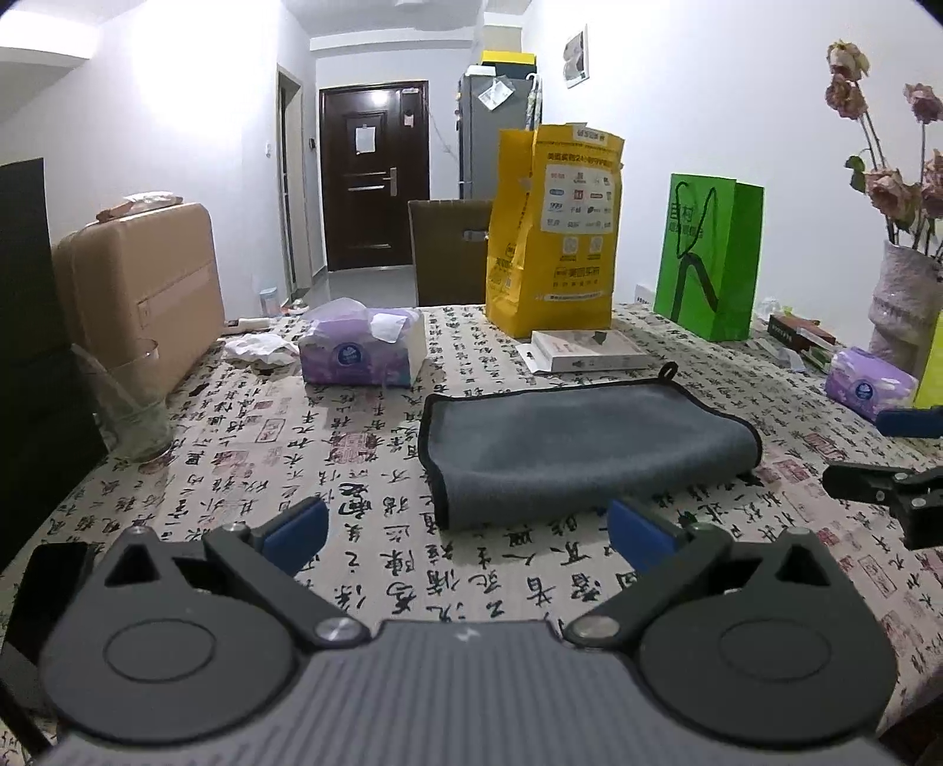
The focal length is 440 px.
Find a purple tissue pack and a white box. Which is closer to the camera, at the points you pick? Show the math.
Purple tissue pack: at (348, 344), depth ~ 47.8 cm
White box: at (571, 349), depth ~ 54.1 cm
Depths: 47.8 < 54.1
Closer: purple tissue pack
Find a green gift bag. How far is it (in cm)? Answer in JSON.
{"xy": [705, 291], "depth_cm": 64.3}
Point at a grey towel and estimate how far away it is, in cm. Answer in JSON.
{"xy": [551, 453], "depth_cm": 35.7}
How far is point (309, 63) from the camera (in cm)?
341.1
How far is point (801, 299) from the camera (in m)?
0.83
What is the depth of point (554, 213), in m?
0.55
